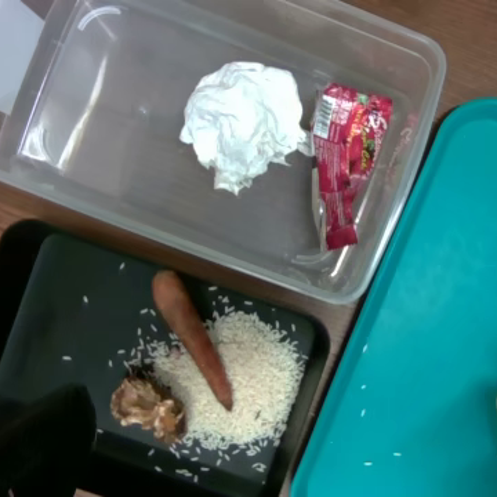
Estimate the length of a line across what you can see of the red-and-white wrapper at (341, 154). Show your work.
Physical span ≈ 12.1 cm
Edges: (320, 235), (358, 92)
Span in pixels = sqrt((358 - 320)^2 + (235 - 92)^2) = 148 px
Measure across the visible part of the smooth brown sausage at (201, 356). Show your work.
Physical span ≈ 12.4 cm
Edges: (158, 274), (228, 408)
Span in pixels = sqrt((228 - 158)^2 + (408 - 274)^2) = 151 px
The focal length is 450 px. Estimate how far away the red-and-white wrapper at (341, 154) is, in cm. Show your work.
Depth = focal length * physical span / span in pixels = 450 * 12.1 / 148 = 36.8 cm
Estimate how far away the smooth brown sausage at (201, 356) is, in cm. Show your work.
Depth = focal length * physical span / span in pixels = 450 * 12.4 / 151 = 37.0 cm
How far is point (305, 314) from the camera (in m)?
0.389
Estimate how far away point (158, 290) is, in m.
0.360
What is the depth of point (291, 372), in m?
0.386
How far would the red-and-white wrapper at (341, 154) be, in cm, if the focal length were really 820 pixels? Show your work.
Depth = focal length * physical span / span in pixels = 820 * 12.1 / 148 = 67.0 cm
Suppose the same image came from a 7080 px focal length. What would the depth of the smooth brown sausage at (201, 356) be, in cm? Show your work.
Depth = focal length * physical span / span in pixels = 7080 * 12.4 / 151 = 581.4 cm
